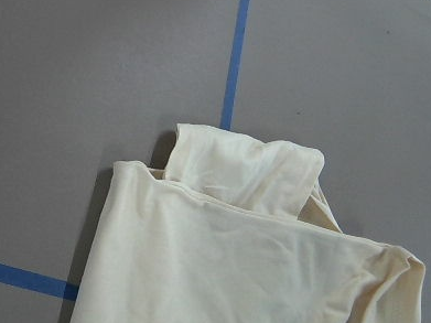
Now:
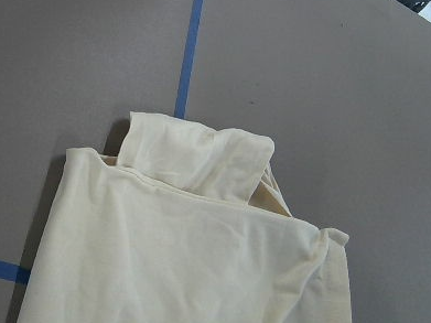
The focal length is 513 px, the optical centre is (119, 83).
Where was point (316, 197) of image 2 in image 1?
[365, 212]
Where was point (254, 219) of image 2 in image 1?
[303, 235]
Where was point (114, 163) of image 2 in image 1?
[161, 177]
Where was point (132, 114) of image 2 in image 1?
[179, 125]
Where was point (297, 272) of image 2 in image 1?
[346, 290]
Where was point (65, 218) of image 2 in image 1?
[114, 234]
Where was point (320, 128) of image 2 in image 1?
[368, 140]
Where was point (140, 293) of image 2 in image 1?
[189, 311]
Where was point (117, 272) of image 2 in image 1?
[166, 290]
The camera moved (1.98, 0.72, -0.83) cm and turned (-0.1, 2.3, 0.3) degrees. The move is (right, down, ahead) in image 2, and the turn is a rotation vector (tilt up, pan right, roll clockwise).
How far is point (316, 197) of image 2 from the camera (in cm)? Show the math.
Same point in image 1: (365, 212)
Lens distortion: small
Without the rotation = (365, 212) rotated by (0.1, -2.3, -0.3) degrees = (341, 208)
Shift in x = 341 - 316 = 25 px
Pixels from centre = 341 - 119 = 222 px
Depth = (focal length * move right - pixels from centre * move ahead) / shift = (513 * 1.98 - 222 * (-0.83)) / 25 = (1015.74 - (-184.26)) / 25 = 1200 / 25 = 48.0 cm
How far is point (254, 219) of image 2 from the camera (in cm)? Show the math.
Same point in image 1: (303, 235)
Lens distortion: small
Without the rotation = (303, 235) rotated by (0.1, -2.3, -0.3) degrees = (281, 231)
Shift in x = 281 - 254 = 27 px
Pixels from centre = 281 - 119 = 162 px
Depth = (focal length * move right - pixels from centre * move ahead) / shift = (513 * 1.98 - 162 * (-0.83)) / 27 = (1015.74 - (-134.46)) / 27 = 1150.2 / 27 = 42.6 cm
